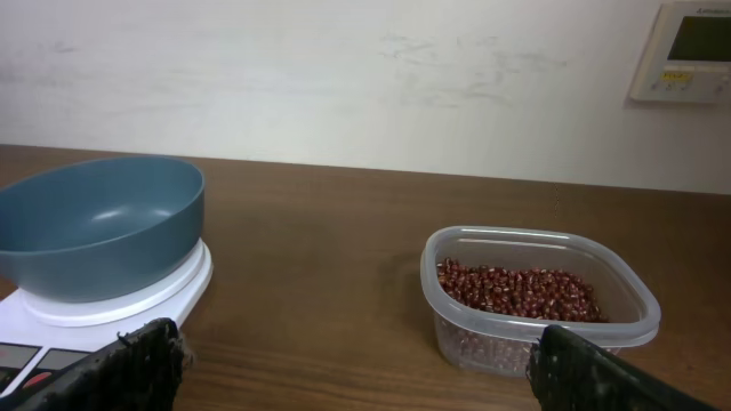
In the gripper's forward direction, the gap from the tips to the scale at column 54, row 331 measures 0.14 m.
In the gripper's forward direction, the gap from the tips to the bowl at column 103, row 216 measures 0.26 m.
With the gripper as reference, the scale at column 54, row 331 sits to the left.
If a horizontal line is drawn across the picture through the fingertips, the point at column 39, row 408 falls below it.
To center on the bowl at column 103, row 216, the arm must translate left.
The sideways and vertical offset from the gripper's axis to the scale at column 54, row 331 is 0.24 m left and 0.14 m down.
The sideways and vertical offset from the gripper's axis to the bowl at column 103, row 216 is 0.27 m left and 0.09 m down.
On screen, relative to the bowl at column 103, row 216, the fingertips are lower.
